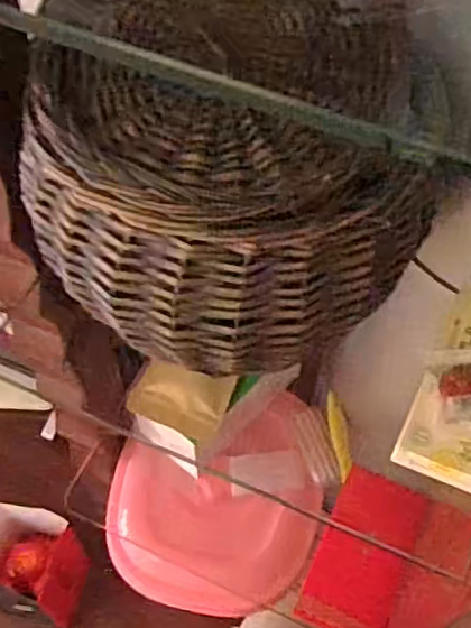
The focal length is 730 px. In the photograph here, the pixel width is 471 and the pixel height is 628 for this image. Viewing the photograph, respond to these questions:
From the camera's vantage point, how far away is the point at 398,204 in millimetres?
412

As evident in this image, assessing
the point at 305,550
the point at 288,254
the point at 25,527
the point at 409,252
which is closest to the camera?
the point at 288,254

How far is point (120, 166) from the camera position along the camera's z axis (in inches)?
16.05

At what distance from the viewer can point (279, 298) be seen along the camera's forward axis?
41.7 cm

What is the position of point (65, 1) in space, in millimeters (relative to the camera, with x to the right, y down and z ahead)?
(-99, -180, 449)

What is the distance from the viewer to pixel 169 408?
73.9cm

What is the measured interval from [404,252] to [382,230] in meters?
0.048

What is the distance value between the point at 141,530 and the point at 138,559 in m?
0.033

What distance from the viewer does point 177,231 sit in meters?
0.402

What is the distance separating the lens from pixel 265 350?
43.8 centimetres

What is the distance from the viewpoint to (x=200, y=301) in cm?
42.1

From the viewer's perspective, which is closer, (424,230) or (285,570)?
(424,230)

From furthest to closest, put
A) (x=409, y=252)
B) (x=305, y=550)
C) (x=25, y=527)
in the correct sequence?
(x=25, y=527) → (x=305, y=550) → (x=409, y=252)

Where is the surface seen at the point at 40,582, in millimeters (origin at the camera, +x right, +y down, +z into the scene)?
(-259, 357, 939)

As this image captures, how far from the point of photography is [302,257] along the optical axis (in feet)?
1.316

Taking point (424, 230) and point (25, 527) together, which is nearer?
point (424, 230)

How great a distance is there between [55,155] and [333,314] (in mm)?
182

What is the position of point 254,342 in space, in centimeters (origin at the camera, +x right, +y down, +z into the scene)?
(1.1, 1.7, 43.4)

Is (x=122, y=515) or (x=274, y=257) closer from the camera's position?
(x=274, y=257)

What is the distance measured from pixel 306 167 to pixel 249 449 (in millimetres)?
506

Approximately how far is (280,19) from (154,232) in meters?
0.161

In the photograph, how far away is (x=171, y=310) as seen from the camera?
428 mm

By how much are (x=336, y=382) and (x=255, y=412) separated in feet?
0.343
